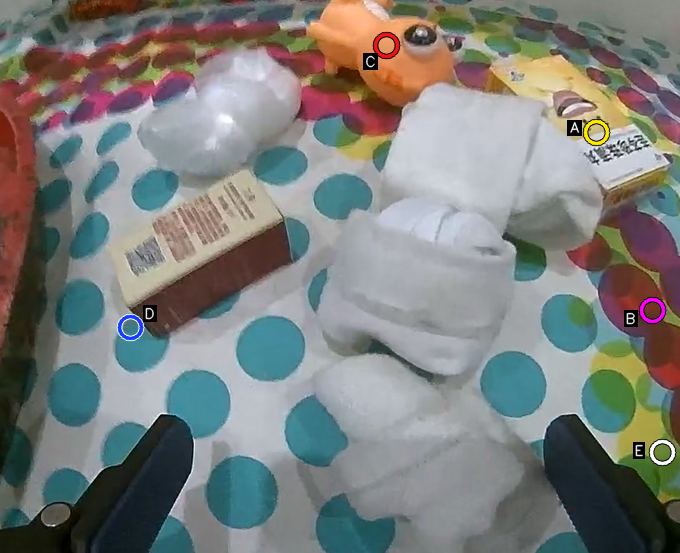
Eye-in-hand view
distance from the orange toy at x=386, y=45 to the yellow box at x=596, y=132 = 0.10 m.
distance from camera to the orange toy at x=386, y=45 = 0.18 m.
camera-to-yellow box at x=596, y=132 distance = 0.17 m.
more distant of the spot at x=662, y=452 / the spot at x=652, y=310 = The spot at x=652, y=310.
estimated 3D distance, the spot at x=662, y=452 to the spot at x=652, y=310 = 0.06 m.
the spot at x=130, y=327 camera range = 0.16 m.
